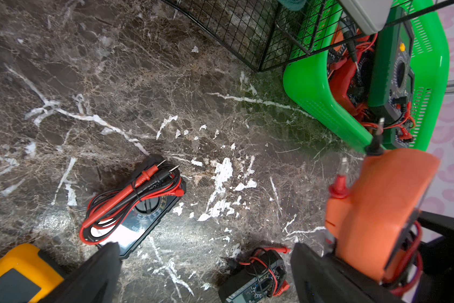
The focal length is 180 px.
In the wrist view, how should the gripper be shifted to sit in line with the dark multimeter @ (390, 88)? right: 0.293 meters, up: 0.040 meters
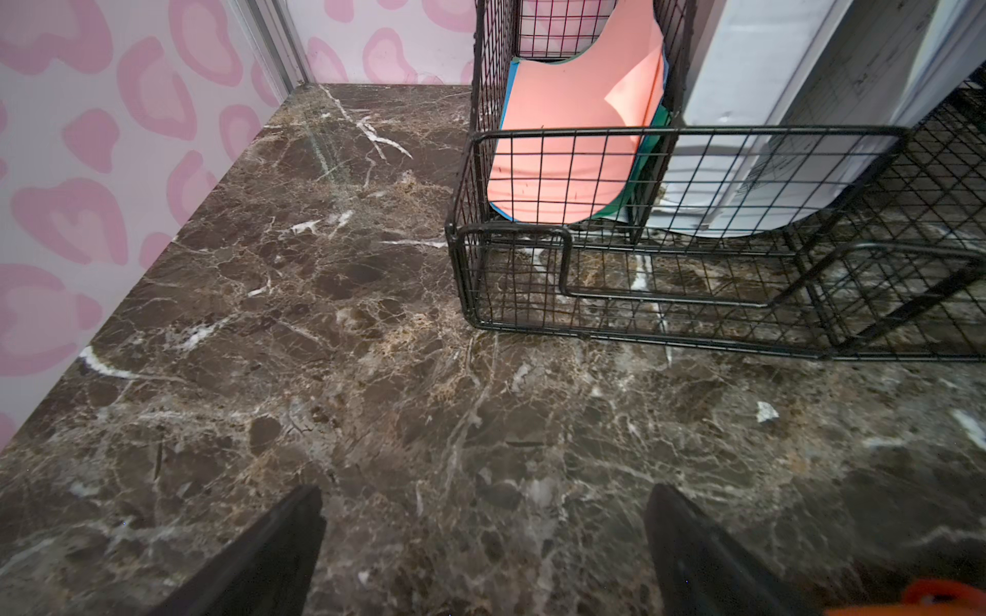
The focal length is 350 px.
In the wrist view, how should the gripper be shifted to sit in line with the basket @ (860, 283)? right: 0.215 meters, up: 0.011 meters
